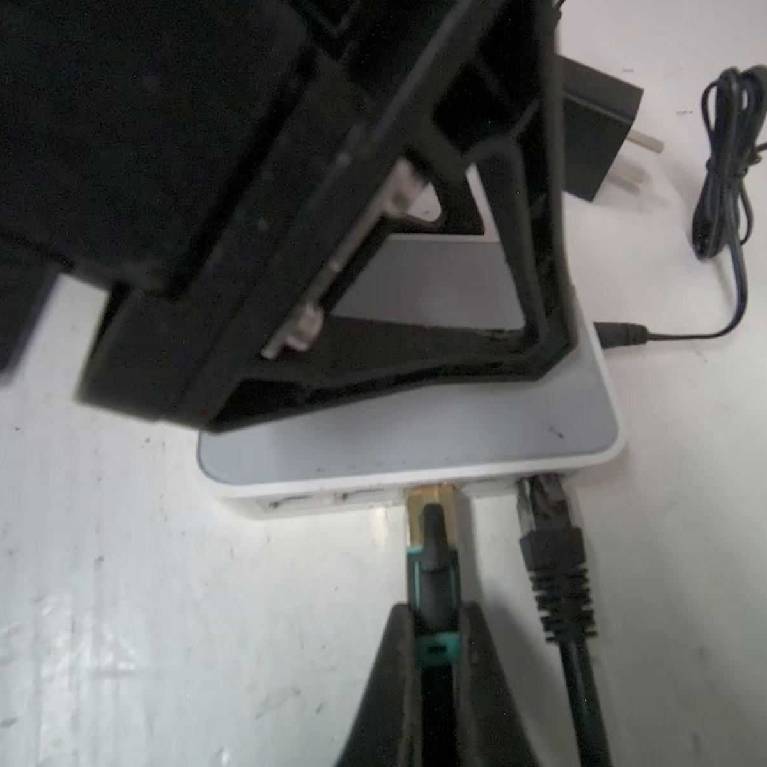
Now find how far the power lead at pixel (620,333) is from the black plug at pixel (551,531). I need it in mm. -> 72 millimetres
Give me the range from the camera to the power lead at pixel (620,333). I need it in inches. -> 5.6 inches
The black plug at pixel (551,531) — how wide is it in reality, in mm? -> 14 millimetres
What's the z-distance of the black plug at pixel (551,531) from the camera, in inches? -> 3.9 inches
